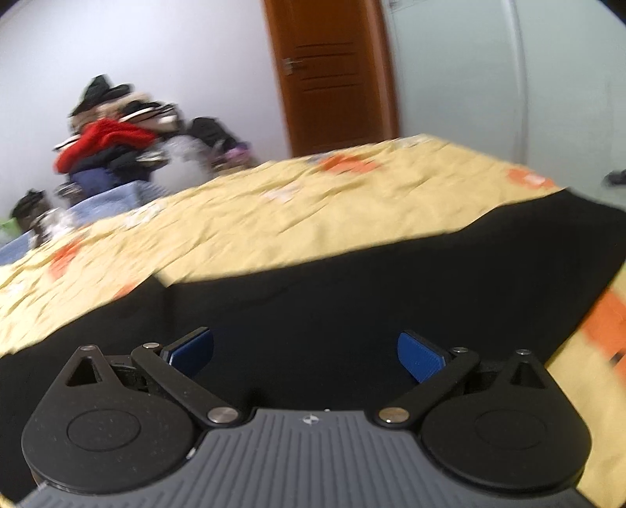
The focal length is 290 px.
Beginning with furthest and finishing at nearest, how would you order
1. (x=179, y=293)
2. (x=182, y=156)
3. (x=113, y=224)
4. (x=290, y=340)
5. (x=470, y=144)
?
1. (x=182, y=156)
2. (x=470, y=144)
3. (x=113, y=224)
4. (x=179, y=293)
5. (x=290, y=340)

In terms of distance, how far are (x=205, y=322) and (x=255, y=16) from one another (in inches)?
100.45

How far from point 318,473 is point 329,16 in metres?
2.75

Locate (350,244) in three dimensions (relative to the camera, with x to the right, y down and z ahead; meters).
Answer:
(0.036, -0.021, 0.279)

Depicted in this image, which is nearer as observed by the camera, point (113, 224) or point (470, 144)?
point (113, 224)

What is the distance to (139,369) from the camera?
77 millimetres

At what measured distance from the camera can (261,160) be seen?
2.29 meters

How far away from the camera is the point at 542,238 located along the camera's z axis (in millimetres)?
211

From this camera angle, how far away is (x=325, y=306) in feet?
0.70

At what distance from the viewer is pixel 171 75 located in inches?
68.49

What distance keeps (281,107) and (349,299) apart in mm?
2355

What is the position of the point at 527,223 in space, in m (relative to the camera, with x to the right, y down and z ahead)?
(0.213, -0.042, 0.234)

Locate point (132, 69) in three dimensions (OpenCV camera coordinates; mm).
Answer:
(-1413, -1546, 1593)

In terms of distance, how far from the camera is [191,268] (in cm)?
29.5

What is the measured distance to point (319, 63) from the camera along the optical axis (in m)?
2.00

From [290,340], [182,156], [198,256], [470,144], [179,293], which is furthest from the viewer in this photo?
[182,156]

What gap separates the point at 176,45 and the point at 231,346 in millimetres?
2493

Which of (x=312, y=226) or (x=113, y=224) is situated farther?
(x=113, y=224)

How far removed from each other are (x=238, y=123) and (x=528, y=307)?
237.9cm

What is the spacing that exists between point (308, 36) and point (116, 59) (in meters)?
1.57

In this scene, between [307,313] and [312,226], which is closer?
[307,313]

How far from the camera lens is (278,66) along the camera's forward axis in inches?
76.07

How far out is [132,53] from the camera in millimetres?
1525
